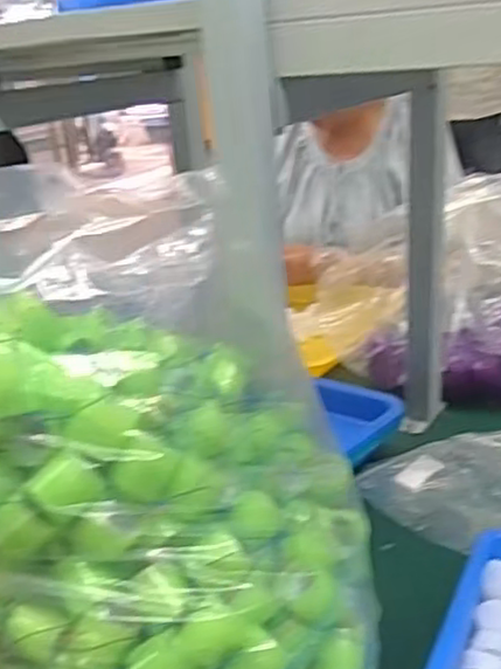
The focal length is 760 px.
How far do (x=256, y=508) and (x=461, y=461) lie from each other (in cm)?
38.4

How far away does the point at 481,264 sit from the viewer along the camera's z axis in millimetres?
952

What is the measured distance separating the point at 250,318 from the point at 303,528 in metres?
0.156

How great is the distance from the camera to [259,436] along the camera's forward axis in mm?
466

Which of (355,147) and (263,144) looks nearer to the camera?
(263,144)

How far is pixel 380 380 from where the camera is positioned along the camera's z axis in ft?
3.168

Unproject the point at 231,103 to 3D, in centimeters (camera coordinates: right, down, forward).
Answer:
(-1.1, -13.9, 49.7)

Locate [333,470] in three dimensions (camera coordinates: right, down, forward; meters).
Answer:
(0.054, 0.090, 0.489)

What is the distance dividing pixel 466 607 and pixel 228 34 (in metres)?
0.400

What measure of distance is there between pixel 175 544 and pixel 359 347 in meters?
0.628

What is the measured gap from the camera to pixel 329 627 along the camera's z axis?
40.7 centimetres

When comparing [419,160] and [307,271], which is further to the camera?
[307,271]

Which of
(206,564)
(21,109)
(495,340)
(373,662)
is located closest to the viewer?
(206,564)

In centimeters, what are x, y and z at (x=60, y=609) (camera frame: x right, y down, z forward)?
(-9.8, 14.2, 37.5)

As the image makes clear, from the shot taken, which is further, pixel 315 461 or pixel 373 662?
pixel 315 461

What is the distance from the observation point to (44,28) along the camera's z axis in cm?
68.5

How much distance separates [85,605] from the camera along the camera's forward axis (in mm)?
375

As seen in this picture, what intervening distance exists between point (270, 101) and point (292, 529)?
273mm

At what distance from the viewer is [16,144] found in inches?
28.40

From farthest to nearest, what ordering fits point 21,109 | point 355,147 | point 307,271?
point 355,147, point 307,271, point 21,109

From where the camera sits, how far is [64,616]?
14.73 inches

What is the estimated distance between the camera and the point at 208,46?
49.0cm

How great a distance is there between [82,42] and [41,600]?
51.7 cm
